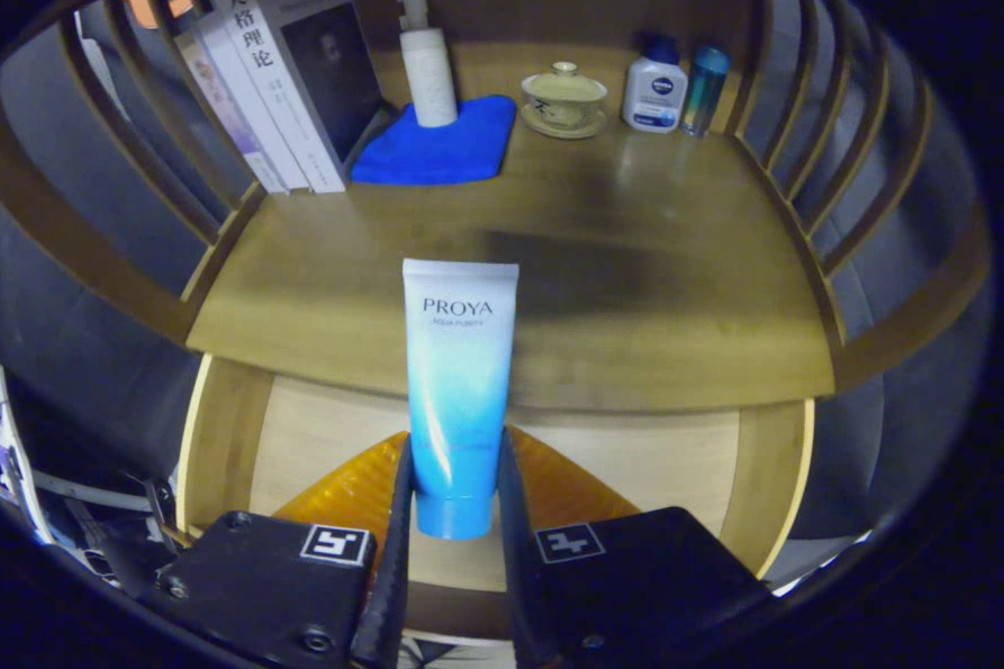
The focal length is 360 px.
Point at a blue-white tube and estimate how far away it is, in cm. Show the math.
Pixel: (460, 388)
Edge pixels: (408, 398), (506, 403)
Size in pixels = √((506 − 408)² + (403 − 398)²) = 98 px
Physical size ≈ 3.3 cm
Distance from the camera = focal length × physical size ÷ size in pixels = 360 × 3.3 ÷ 98 = 12.1 cm
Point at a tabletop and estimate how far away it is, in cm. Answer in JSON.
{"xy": [362, 298], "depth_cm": 24.4}
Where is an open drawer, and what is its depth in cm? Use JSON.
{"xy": [632, 460], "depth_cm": 26.0}
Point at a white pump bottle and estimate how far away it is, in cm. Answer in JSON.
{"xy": [428, 66], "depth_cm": 27.5}
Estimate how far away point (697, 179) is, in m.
0.267
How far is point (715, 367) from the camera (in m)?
0.183
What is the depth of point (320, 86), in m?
0.246
